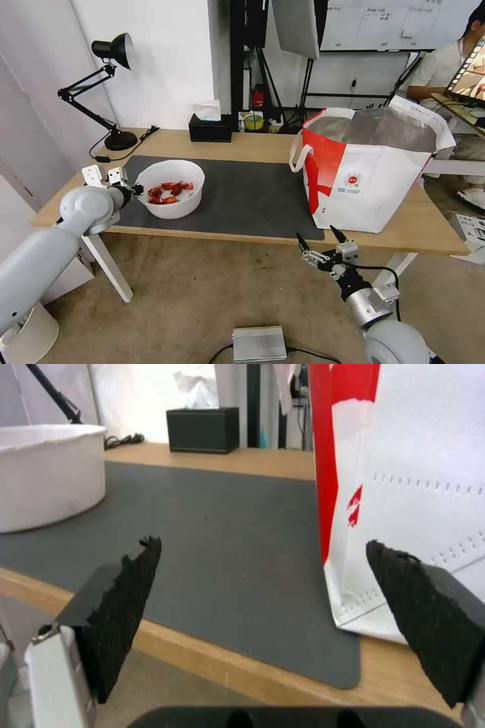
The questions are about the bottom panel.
From where the camera stands, is the surface at [319, 560] or the surface at [384, 645] closer? The surface at [384, 645].
How far off is the bag at [404, 480] from whoever took this picture? Roughly 17.3 centimetres.
How far does the bowl at [47, 472] lie from the point of view of this shot? Roughly 36.5 centimetres.
